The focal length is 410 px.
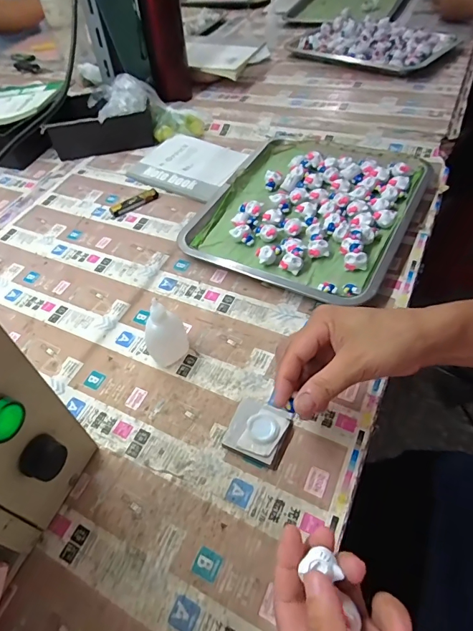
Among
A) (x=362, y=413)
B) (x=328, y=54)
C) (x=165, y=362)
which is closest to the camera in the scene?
(x=362, y=413)

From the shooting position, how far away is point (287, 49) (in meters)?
0.831

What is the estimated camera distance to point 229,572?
1.032 feet

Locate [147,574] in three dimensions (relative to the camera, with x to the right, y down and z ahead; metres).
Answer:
(-0.070, 0.202, 0.315)

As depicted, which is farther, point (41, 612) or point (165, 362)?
point (165, 362)

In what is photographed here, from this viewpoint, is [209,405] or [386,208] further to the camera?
[386,208]

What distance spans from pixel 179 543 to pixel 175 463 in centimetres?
6.6

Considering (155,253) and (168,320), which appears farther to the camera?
(155,253)

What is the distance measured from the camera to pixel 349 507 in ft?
1.125

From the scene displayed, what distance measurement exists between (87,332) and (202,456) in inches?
8.29

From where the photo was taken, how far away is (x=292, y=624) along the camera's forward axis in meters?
0.253

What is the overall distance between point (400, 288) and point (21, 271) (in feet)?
1.636

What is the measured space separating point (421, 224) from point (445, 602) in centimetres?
40.7

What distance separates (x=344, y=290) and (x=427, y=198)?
213 millimetres

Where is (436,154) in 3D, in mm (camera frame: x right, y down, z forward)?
(294, -240, 633)

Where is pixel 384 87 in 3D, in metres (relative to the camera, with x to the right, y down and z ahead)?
(0.249, -0.389, 0.715)

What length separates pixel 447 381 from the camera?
0.386 metres

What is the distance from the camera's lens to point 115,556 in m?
0.324

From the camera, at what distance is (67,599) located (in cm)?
30.6

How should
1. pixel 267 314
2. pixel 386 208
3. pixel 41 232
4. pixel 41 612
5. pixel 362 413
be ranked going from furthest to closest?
pixel 41 232, pixel 386 208, pixel 267 314, pixel 362 413, pixel 41 612

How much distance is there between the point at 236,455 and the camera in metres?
0.373

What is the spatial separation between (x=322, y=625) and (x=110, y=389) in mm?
284

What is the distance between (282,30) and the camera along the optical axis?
2.967ft
